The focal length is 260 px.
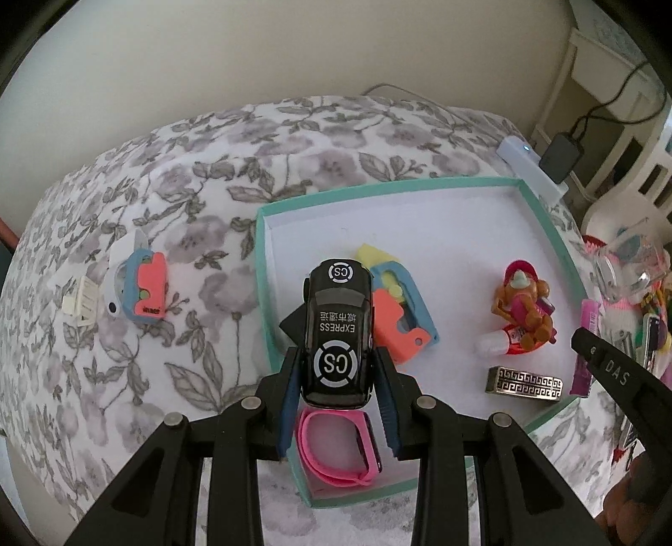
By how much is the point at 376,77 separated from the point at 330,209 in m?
0.318

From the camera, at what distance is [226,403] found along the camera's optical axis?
167 millimetres

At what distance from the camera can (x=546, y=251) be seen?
8.54 inches

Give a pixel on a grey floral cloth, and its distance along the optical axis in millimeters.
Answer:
[175,200], 264 millimeters

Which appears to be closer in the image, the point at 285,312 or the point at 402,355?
the point at 402,355

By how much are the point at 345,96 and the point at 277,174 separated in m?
0.219

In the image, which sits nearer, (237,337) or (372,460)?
(372,460)

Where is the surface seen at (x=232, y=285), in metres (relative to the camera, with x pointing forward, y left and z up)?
(0.212, 0.089, -0.010)

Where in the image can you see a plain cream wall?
[293,44]

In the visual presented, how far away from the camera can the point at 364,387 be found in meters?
0.101

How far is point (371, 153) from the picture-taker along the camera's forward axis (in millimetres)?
283

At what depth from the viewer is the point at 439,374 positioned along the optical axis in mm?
172

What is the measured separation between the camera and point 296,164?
271 mm

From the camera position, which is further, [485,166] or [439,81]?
[439,81]

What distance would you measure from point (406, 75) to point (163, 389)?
548mm

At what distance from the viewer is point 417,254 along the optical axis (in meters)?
0.217

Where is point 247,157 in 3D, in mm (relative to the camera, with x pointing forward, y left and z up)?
(290, 110, 146)

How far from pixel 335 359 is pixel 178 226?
0.793ft

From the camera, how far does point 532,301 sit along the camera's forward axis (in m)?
0.150
